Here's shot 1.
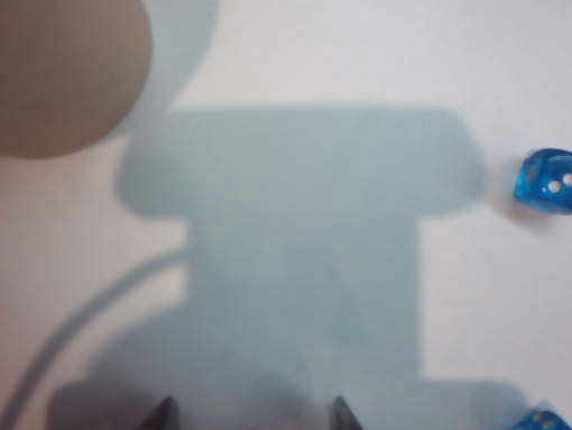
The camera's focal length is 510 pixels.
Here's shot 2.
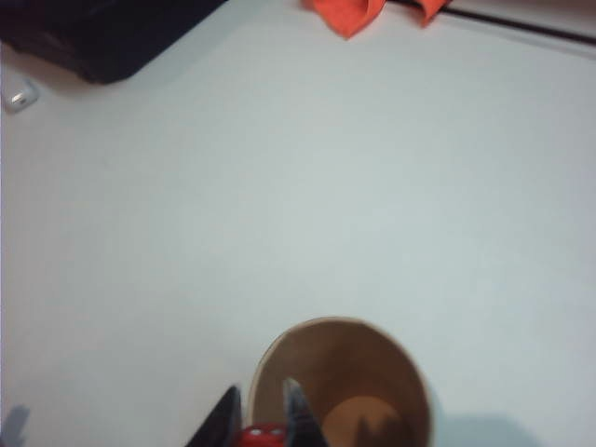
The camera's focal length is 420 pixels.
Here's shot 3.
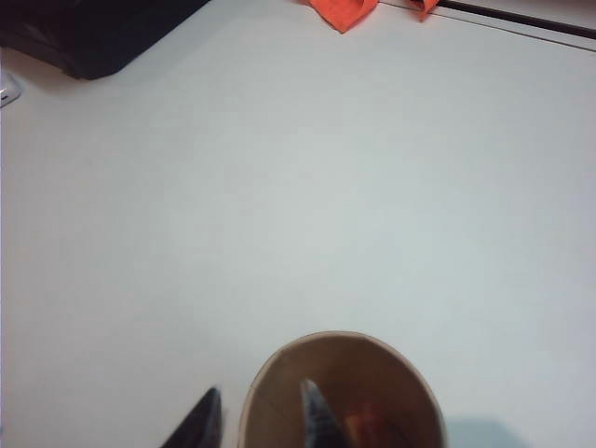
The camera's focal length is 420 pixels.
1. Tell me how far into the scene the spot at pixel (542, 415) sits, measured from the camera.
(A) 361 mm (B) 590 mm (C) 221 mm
C
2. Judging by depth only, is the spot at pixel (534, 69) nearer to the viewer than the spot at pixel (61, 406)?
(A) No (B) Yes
A
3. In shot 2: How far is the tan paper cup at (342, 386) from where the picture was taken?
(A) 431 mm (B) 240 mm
B
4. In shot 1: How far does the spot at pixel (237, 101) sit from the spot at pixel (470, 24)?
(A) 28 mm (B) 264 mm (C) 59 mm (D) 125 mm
C
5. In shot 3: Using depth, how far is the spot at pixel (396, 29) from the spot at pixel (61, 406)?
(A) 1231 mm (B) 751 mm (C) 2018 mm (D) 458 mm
D
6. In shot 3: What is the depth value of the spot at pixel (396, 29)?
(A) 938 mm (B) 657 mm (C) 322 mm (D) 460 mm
D
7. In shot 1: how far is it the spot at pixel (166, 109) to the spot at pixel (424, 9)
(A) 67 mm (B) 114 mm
A
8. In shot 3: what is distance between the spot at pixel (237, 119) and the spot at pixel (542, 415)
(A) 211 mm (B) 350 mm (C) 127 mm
B
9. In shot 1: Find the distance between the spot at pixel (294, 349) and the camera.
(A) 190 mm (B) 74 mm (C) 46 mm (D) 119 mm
D
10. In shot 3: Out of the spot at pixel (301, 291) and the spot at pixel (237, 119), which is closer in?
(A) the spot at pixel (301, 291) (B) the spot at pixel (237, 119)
A
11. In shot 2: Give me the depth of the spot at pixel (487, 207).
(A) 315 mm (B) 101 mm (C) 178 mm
A
